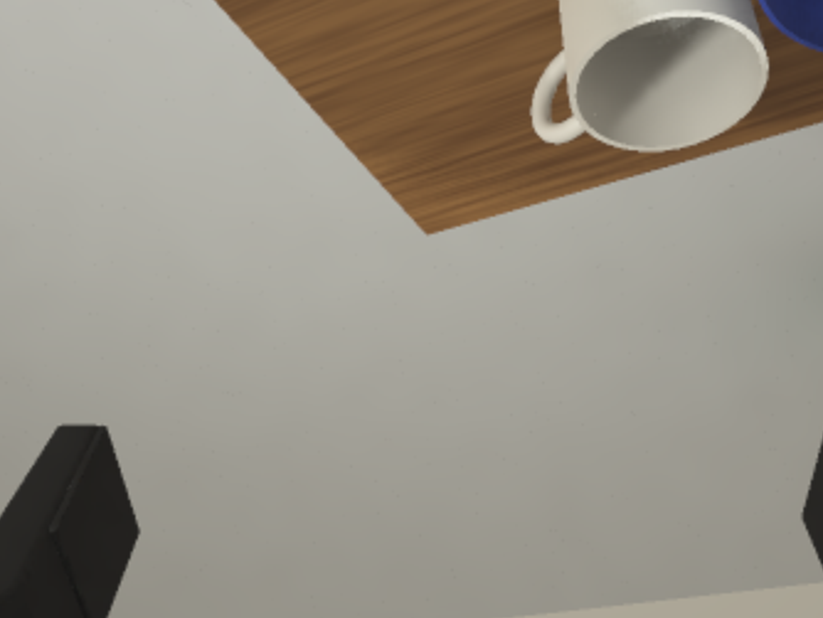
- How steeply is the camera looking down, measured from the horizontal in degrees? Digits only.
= 30
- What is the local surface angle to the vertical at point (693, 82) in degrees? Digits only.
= 0
